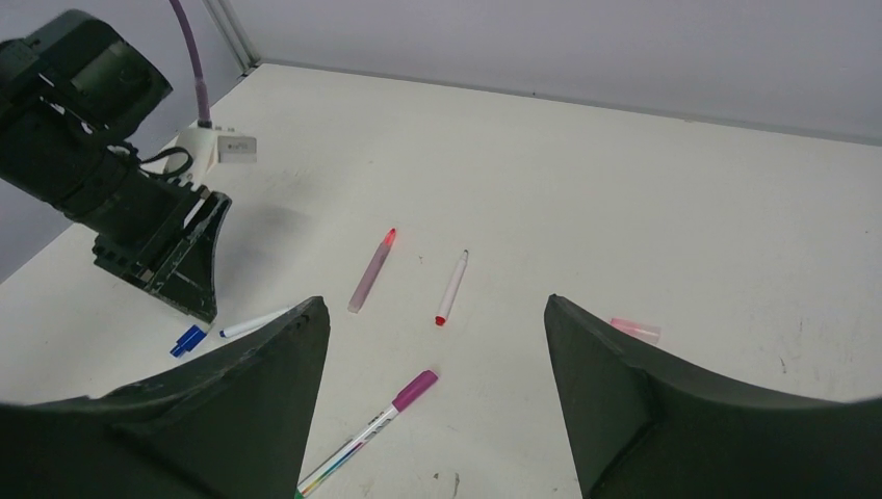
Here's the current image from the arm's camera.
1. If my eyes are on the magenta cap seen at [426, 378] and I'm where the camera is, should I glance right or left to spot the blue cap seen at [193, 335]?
left
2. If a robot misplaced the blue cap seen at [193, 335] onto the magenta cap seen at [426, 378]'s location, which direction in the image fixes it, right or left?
left
